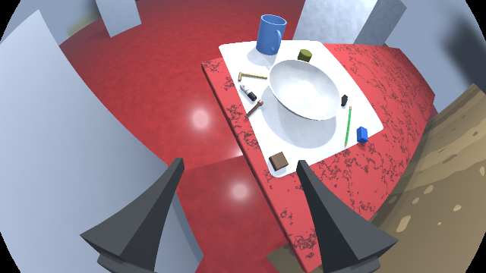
Operator: Quick one: lateral offset from the jaws to the hex key? No need to be exact.
Robot: right 21 millimeters
Operator: L/R offset to the pencil from the tips? No need to be exact.
Robot: right 270 millimeters
Operator: Right or left: which way to slide the gripper toward the block at (278, 161)?
Robot: right
Operator: Where does the plug sit laterally compared with the fingertips? No need to be exact.
Robot: right 286 millimeters
Operator: from the fingertips, is the bowl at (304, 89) under 700 millimeters away
Robot: yes
Operator: Please find the distance between the battery and the gripper's fingertips. No need to be exact.
Robot: 279 millimeters
Operator: Can you confirm the jaws are lined up with the bolt to within 20 millimeters?
Robot: no
Operator: Determine if the end effector, advanced 200 millimeters along its pointing direction, would still be short of the hex key.
Robot: yes
